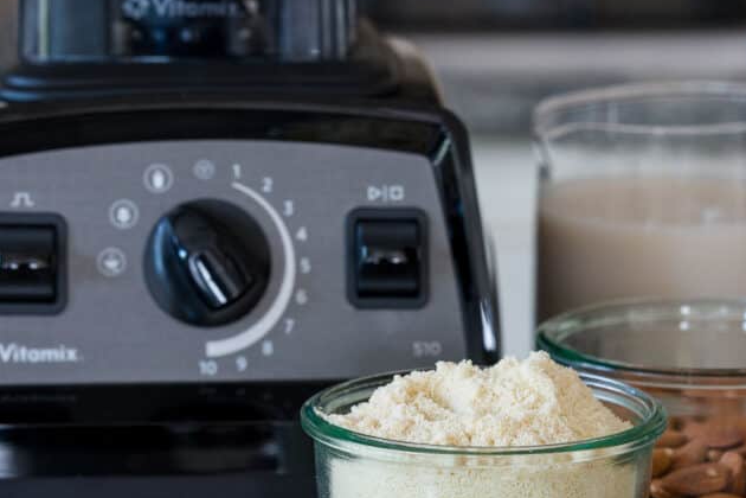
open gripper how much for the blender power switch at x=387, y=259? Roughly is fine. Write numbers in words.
Three centimetres.
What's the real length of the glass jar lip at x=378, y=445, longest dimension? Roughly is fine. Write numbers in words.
Eleven centimetres.
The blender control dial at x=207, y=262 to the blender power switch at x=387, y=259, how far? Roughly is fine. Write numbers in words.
Seven centimetres.
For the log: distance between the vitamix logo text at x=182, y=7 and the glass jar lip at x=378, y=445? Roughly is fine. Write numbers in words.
Twenty-five centimetres.
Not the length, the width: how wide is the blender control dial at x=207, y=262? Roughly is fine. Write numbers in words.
Four centimetres.
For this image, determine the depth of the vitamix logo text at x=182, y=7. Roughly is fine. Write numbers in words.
One hundred one centimetres.
